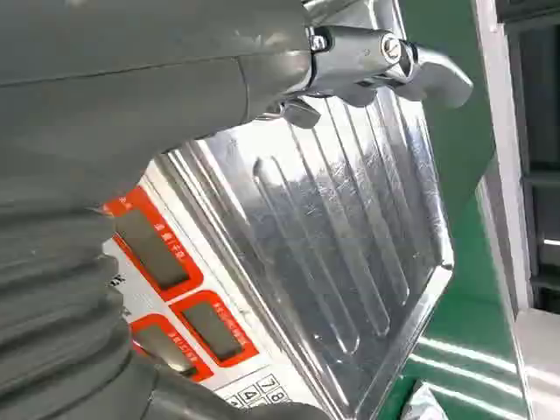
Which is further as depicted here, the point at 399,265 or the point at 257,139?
the point at 399,265

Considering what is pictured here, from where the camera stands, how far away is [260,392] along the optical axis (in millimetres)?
248

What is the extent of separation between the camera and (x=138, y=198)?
199 mm

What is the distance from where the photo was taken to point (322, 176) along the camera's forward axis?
26.8cm

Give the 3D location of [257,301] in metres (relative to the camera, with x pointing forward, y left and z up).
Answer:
(0.231, 0.013, -0.056)

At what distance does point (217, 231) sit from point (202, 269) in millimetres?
25

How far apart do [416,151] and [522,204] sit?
8.092 ft

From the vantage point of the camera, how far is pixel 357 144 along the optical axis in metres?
0.29

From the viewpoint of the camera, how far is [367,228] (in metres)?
0.32

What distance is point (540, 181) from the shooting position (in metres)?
2.21

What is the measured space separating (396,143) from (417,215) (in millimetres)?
82

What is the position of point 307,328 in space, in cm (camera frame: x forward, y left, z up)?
(26.9, -2.0, -8.5)

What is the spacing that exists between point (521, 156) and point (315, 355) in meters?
2.50

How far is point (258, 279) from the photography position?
0.762ft

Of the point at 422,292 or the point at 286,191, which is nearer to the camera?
the point at 286,191

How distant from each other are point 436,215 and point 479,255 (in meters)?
0.55

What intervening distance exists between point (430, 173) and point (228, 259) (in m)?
0.24

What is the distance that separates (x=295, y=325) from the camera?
258mm

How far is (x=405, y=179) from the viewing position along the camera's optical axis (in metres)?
0.35

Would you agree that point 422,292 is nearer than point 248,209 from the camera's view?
No

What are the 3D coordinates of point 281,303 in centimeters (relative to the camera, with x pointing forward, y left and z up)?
(24.8, -0.2, -6.1)
